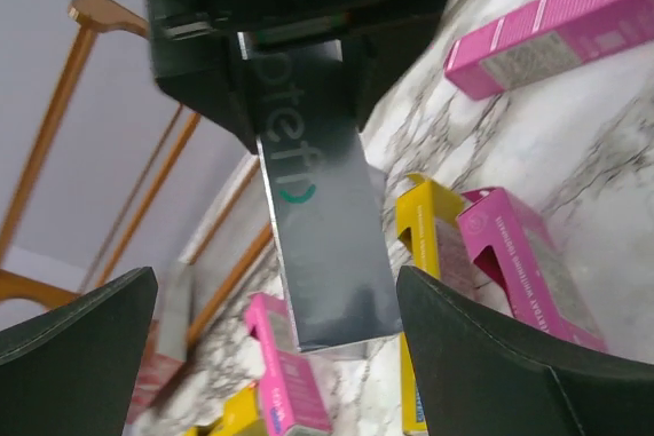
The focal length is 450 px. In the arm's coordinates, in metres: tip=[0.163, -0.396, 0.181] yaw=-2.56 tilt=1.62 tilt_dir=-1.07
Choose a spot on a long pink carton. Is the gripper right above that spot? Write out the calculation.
Long pink carton: pixel (507, 239)
Spot straight below the gripper: (384, 320)
Error right in the picture ≈ 0.021 m
Error up in the picture ≈ 0.065 m
Picture right, in the arm's axes = (cos(yaw), sin(yaw)) = (cos(-2.56), sin(-2.56)) = (-0.836, -0.549)
Picture up, in the arm's axes = (-sin(yaw), cos(yaw)) = (0.549, -0.836)
Move = error right × picture right + error up × picture up = 0.021 × (-0.836, -0.549) + 0.065 × (0.549, -0.836) = (0.018, -0.066) m
New position = tip + move = (0.163, -0.396) + (0.018, -0.066) = (0.181, -0.462) m
Distance to move = √(0.018² + (-0.066)²) = 0.068 m
Lined up (within 0.02 m)? 0.068 ≥ 0.02, so no
